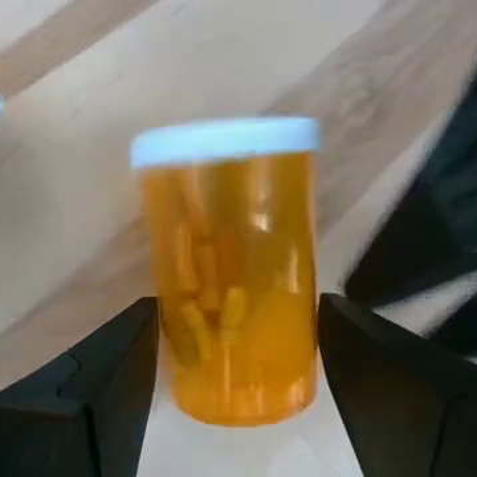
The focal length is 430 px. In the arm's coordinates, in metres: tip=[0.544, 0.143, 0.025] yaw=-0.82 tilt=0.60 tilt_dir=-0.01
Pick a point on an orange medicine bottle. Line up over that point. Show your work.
Orange medicine bottle: at (231, 277)
Spot straight below the gripper: (242, 311)
Gap right in the image ≈ -0.011 m
Gap up in the image ≈ 0.009 m
Image right, in the arm's axes = (cos(yaw), sin(yaw)) = (cos(-0.82), sin(-0.82)) = (0.682, -0.731)
Image up, in the arm's axes = (-sin(yaw), cos(yaw)) = (0.731, 0.682)
Move = gap right * image right + gap up * image up = -0.011 * (0.682, -0.731) + 0.009 * (0.731, 0.682) = (-0.001, 0.014) m
Goal = tip + move = (0.544, 0.143) + (-0.001, 0.014) = (0.543, 0.157) m
Distance to move = sqrt((-0.001)^2 + 0.014^2) = 0.014 m
Already lined up (within 0.02 m)? 0.014 < 0.02, so yes
